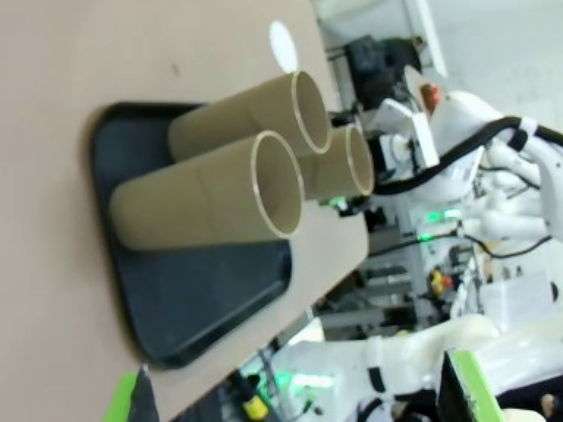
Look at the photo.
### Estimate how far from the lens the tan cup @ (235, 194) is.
Maybe 391 millimetres.

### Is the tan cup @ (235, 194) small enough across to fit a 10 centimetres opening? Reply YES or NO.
YES

